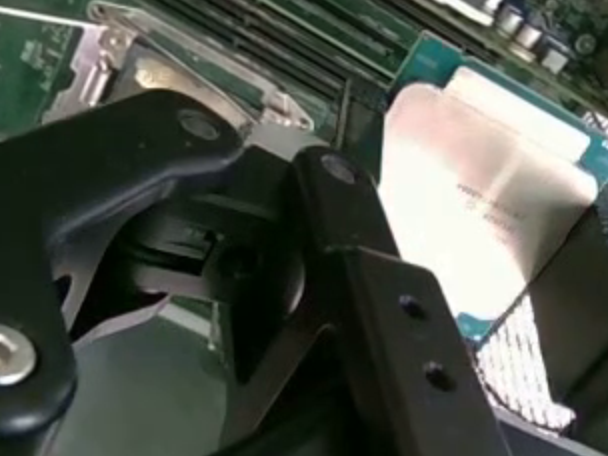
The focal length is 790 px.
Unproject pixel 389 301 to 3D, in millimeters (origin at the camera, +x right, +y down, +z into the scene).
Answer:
(10, 8, 88)

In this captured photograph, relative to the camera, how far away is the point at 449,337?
0.087 meters

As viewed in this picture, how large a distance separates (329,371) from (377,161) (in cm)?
5.2

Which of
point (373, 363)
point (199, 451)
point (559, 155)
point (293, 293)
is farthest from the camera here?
point (199, 451)

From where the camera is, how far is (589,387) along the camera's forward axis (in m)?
0.125

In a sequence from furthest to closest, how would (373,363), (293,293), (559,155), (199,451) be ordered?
(199,451) > (559,155) > (293,293) > (373,363)

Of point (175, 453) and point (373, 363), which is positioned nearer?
point (373, 363)

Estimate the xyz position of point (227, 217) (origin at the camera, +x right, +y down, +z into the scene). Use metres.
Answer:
(-0.010, -0.001, 0.109)

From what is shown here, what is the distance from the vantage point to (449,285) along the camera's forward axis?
0.156 m

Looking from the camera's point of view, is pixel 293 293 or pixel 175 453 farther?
pixel 175 453

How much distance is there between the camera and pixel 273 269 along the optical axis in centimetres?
11.2

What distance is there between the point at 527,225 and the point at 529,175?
0.011m

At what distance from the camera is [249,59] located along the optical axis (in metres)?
0.335

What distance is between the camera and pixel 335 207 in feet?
0.347

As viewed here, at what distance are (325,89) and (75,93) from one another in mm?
104

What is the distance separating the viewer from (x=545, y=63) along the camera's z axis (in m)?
0.256

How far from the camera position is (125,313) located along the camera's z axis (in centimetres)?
10.8

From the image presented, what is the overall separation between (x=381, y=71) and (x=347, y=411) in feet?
0.867

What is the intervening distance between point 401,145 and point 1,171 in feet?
0.241

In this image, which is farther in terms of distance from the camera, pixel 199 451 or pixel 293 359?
pixel 199 451

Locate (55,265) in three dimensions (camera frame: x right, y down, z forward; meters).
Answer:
(-0.026, 0.004, 0.087)

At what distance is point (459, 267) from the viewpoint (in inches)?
6.06

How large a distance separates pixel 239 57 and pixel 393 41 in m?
0.064
